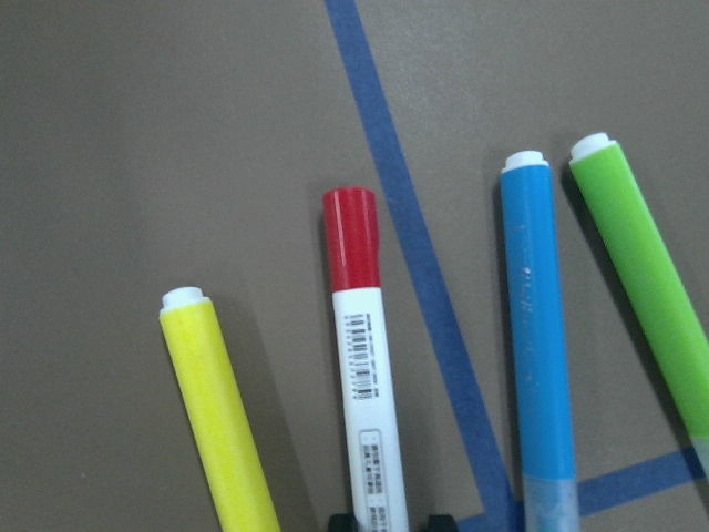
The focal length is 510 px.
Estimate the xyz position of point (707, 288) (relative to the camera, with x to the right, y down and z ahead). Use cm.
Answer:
(11.7, 0.7, 16.9)

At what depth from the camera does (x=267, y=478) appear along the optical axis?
0.520 feet

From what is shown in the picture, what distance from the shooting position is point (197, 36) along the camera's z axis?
176mm

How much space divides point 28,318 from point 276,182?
90mm

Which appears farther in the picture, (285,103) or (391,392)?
(285,103)

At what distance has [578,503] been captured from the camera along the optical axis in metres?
0.16

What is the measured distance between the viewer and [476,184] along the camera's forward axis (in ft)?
0.56

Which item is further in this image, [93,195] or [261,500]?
[93,195]

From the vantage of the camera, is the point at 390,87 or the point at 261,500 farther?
the point at 390,87

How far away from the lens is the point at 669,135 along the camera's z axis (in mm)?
176

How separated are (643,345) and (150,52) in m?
0.19

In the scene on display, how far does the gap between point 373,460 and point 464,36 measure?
143 millimetres

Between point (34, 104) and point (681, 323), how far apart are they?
0.22 metres

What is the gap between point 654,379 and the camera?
16.5 centimetres

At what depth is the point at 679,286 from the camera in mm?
157

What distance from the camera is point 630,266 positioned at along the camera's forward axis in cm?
16.0

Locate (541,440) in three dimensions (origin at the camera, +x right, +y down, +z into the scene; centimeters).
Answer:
(5.4, 5.0, 15.0)

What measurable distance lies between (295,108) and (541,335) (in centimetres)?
10.8

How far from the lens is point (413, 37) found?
0.18 meters

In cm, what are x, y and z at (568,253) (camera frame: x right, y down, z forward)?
(7.1, -0.5, 16.9)

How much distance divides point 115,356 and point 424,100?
131mm
